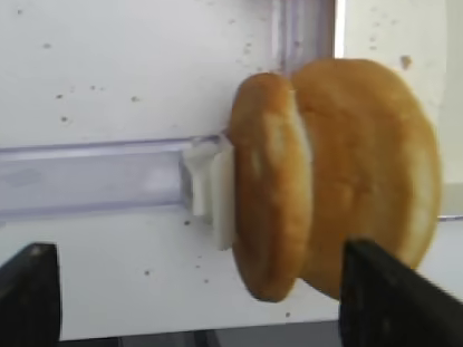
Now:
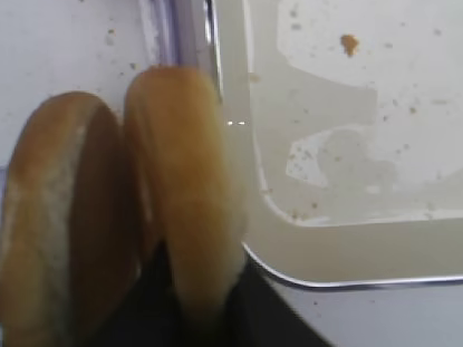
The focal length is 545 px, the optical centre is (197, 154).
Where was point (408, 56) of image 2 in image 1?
[442, 72]
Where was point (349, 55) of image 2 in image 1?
[405, 69]
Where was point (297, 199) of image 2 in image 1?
hidden
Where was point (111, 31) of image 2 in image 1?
[248, 45]
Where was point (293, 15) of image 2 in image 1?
[372, 40]
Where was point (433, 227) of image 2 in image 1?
[454, 189]
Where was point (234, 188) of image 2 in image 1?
[408, 116]
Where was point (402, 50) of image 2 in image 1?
[438, 68]
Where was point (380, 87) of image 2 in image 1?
[424, 92]
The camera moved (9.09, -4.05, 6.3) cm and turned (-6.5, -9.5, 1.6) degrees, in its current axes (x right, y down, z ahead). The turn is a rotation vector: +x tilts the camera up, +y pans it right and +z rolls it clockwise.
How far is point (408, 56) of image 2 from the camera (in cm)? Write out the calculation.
Match in image 1: (442, 72)
Lens distortion: small
Without the rotation = (442, 72) rotated by (6.5, 9.5, -1.6) degrees = (565, -13)
Disparity in x = 565 − 408 = 157 px
Pixels from centre = 565 − 197 = 368 px
Depth = (focal length × move right − pixels from centre × move ahead) / disparity = (545 × 9.09 − 368 × 6.3) / 157 = (4954.05 − 2318.4) / 157 = 2635.65 / 157 = 16.8 cm
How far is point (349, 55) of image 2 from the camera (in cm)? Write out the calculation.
Match in image 1: (405, 69)
Lens distortion: small
Without the rotation = (405, 69) rotated by (6.5, 9.5, -1.6) degrees = (520, -14)
Disparity in x = 520 − 349 = 171 px
Pixels from centre = 520 − 197 = 323 px
Depth = (focal length × move right − pixels from centre × move ahead) / disparity = (545 × 9.09 − 323 × 6.3) / 171 = (4954.05 − 2034.9) / 171 = 2919.15 / 171 = 17.1 cm
